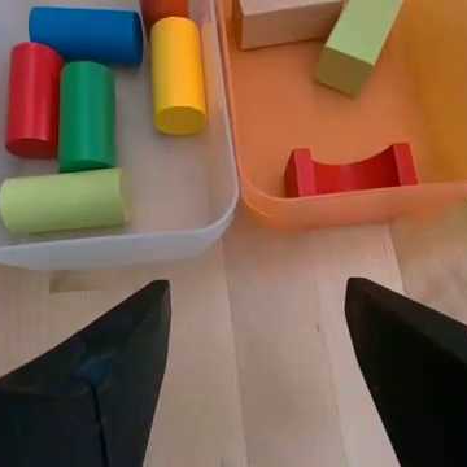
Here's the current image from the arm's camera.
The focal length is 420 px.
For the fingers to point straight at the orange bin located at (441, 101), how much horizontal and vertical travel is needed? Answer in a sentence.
Aligning the claw with the orange bin in the tool frame takes 0.116 metres to the right and 0.043 metres up.

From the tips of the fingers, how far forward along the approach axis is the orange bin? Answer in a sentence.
The forward offset of the orange bin from the gripper's fingertips along the approach axis is 0.148 metres.

